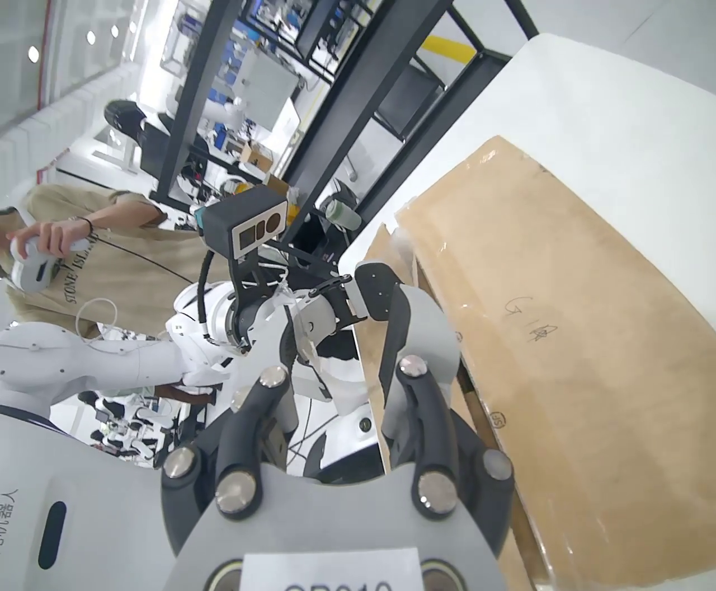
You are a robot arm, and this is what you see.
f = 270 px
1. distance from camera to the spot at pixel (619, 94)?
0.294 meters
2. Report the depth value at the spot at pixel (245, 434).
0.067 meters
3. What's the depth of the spot at pixel (571, 313) in this frame?
0.159 meters
4. Estimate how far the spot at pixel (480, 70) lies from the spot at pixel (245, 434) in the physical scene.
1.073 meters
5. camera to the spot at pixel (480, 70) distance pls
0.756 meters
6. What's the camera depth reading for the spot at pixel (245, 453)?
0.063 meters
